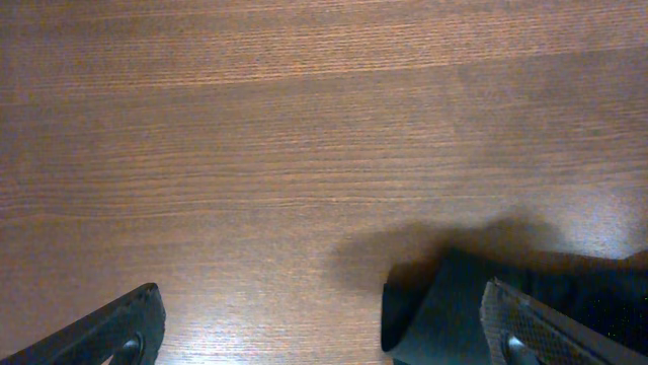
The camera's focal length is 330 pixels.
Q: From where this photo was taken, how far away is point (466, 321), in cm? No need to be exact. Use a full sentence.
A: Along the camera's viewing axis, point (466, 321) is 22 centimetres out.
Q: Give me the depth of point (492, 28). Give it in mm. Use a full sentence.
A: Point (492, 28) sits 249 millimetres from the camera.
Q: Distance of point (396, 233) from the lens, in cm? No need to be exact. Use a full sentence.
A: Point (396, 233) is at a depth of 27 centimetres.
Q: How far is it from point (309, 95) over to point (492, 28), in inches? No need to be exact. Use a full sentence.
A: Going straight from point (309, 95) to point (492, 28) covers 6 inches.
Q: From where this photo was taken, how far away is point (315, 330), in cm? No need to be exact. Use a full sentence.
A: The depth of point (315, 330) is 28 centimetres.
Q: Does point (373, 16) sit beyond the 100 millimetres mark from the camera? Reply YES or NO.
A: YES
